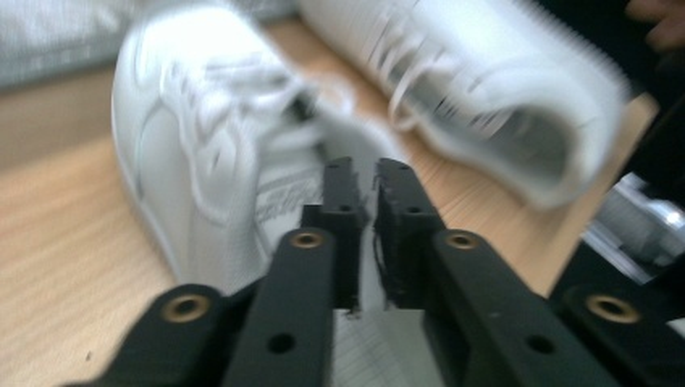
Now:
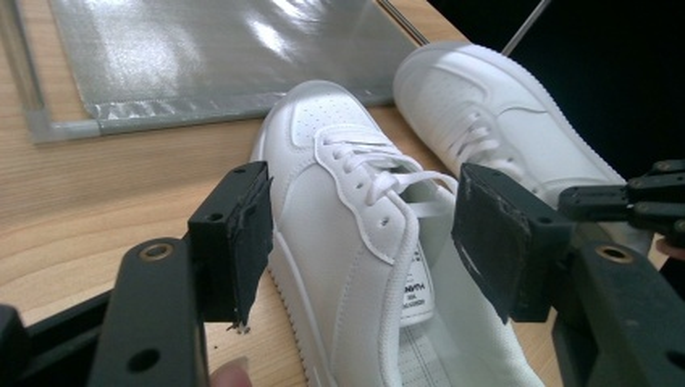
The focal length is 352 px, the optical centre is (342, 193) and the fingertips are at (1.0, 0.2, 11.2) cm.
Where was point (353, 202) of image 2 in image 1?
[192, 144]
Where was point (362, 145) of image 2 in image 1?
[227, 69]
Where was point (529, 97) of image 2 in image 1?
out of view
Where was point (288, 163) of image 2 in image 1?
[133, 110]
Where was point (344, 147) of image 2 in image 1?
[195, 74]
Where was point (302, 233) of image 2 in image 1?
[161, 193]
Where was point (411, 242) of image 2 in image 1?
[241, 186]
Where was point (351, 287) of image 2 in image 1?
[194, 264]
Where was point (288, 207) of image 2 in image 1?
[139, 168]
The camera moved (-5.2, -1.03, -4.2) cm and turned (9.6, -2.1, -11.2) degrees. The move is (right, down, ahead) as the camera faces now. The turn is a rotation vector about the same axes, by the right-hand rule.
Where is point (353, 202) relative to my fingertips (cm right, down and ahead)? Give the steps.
In image 1: (192, 144)
Lens distortion: small
With the camera's turn undone = (192, 144) rotated by (-9.6, 2.1, 11.2) degrees = (215, 177)
Shift in x = 215 - 353 = -138 px
Pixels from centre = 215 - 342 = -127 px
Depth = (focal length * move right - pixels from centre * move ahead) / shift = (352 * (-5.2) - (-127) * (-4.2)) / (-138) = (-1830.4 - 533.4) / (-138) = -2363.8 / (-138) = 17.1 cm
Right of the camera = (x - centre x) * depth / focal length = (353 - 342) * 17.1 / 352 = 0.5 cm
Down from the camera = (y - centre y) * depth / focal length = (202 - 193) * 17.1 / 352 = 0.4 cm
Offset = (right, down, depth) - fingertips = (0.5, 0.4, 17.1) - (1.0, 0.2, 11.2) = (-0.5, 0.2, 5.9) cm
If I closed now, would that point be between the fingertips? no
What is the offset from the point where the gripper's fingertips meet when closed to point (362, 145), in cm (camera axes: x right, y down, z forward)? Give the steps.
In image 1: (227, 69)
Lens distortion: small
With the camera's turn undone = (227, 69) rotated by (-9.6, 2.1, 11.2) degrees = (265, 115)
Shift in x = 265 - 362 = -97 px
Pixels from centre = 265 - 342 = -77 px
Depth = (focal length * move right - pixels from centre * move ahead) / shift = (352 * (-5.2) - (-77) * (-4.2)) / (-97) = (-1830.4 - 323.4) / (-97) = -2153.8 / (-97) = 22.2 cm
Right of the camera = (x - centre x) * depth / focal length = (362 - 342) * 22.2 / 352 = 1.3 cm
Down from the camera = (y - centre y) * depth / focal length = (145 - 193) * 22.2 / 352 = -3.0 cm
Offset = (right, down, depth) - fingertips = (1.3, -3.0, 22.2) - (1.0, 0.2, 11.2) = (0.3, -3.2, 11.0) cm
If I closed now, would that point be between the fingertips? no
